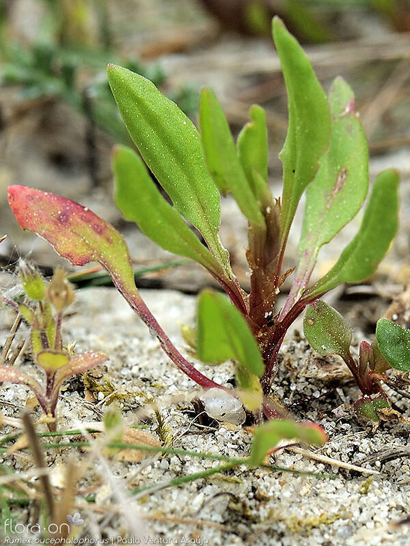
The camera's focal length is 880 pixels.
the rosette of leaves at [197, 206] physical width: 50 mm
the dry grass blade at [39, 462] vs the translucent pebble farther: the translucent pebble
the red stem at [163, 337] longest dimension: 21 mm
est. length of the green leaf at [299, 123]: 29 mm
